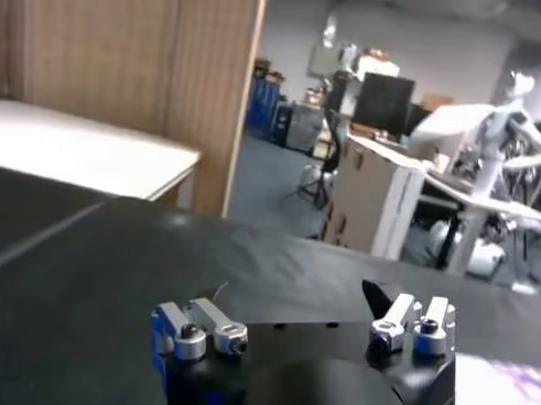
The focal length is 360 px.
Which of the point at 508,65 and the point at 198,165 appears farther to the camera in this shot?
the point at 508,65

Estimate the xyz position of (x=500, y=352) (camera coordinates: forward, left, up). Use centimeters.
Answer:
(44.2, -29.1, -19.0)

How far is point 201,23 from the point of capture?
1.20m

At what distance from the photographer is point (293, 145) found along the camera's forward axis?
650.5 cm

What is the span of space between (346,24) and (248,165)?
3.96 meters

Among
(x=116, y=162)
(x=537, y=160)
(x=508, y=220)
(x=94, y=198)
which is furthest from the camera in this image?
(x=537, y=160)

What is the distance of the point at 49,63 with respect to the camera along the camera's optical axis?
1324 mm

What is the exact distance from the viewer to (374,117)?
2.21m

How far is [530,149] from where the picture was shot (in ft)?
8.74

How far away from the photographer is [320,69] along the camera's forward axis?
7077 millimetres

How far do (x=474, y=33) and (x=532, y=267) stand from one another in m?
5.03

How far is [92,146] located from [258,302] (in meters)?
0.71

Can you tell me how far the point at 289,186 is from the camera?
160.64 inches

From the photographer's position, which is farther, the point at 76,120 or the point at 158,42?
the point at 158,42

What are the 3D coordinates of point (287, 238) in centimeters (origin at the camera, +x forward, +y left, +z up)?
(62.7, -2.9, -6.2)

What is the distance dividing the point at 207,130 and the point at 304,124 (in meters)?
5.30

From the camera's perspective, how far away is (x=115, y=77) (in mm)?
1366

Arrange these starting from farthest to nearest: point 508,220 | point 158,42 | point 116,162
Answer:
point 508,220, point 158,42, point 116,162

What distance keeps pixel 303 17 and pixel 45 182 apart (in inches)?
282.91

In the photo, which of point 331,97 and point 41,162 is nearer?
point 41,162

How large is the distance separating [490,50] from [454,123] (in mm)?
5243

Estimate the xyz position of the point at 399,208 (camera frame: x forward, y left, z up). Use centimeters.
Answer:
(124.4, -45.0, -2.1)

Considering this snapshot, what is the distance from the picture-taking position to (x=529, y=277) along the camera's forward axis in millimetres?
2960
